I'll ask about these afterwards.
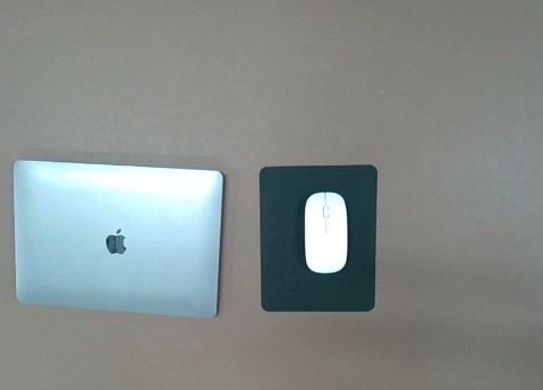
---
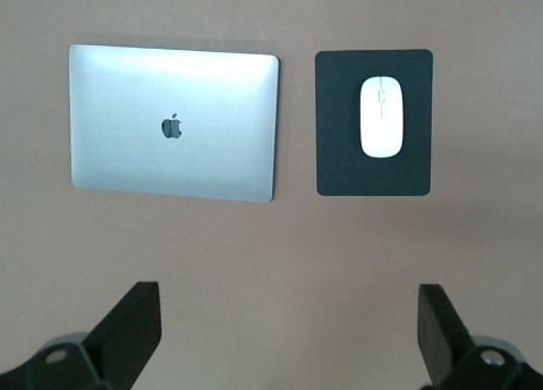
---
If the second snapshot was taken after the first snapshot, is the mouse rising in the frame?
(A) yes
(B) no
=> A
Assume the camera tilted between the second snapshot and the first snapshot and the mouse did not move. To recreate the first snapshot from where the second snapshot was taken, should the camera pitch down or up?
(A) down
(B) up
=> B
